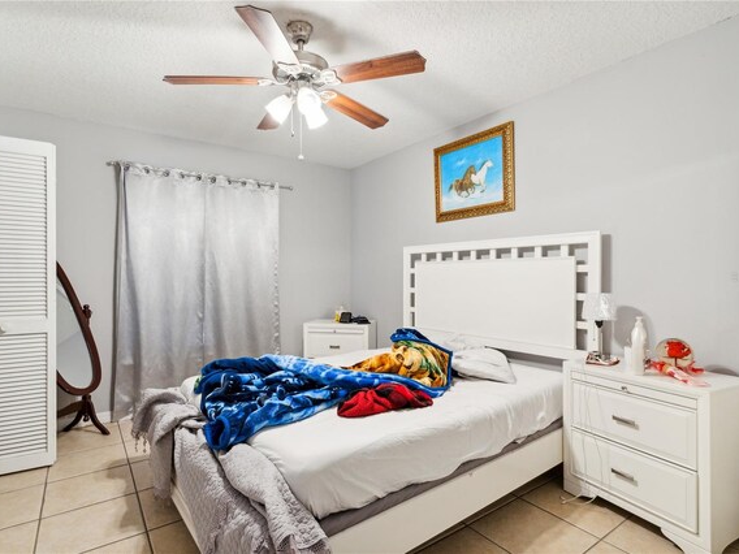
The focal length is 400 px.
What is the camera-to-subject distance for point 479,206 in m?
3.27

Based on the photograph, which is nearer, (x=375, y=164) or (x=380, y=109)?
(x=380, y=109)

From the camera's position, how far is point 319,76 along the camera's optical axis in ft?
6.80

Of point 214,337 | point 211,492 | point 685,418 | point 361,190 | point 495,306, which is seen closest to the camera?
point 211,492

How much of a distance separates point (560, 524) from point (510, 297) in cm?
142

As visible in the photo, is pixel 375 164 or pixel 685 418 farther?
pixel 375 164

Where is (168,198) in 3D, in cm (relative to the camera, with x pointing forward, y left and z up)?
(356, 180, 70)

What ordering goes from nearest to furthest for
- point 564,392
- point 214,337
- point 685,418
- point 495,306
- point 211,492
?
point 211,492
point 685,418
point 564,392
point 495,306
point 214,337

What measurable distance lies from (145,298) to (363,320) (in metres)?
2.06

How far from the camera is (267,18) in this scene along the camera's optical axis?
160 cm

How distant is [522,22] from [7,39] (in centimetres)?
274

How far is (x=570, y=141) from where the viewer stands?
2.71 meters

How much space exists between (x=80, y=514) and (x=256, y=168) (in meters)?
3.12

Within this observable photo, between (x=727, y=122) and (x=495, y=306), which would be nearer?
(x=727, y=122)

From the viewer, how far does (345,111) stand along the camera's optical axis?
7.87 ft

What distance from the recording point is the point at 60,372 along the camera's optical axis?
3099 mm

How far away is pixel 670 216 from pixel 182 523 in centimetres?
305

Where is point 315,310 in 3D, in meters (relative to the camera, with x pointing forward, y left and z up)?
(4.50, 0.61, -0.37)

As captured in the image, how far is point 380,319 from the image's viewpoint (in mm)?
4280

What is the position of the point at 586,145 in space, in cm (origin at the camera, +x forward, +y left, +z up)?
(263, -140, 86)

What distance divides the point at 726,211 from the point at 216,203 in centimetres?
370

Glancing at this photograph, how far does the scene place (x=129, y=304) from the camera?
3386mm

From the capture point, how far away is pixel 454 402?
2.05 m
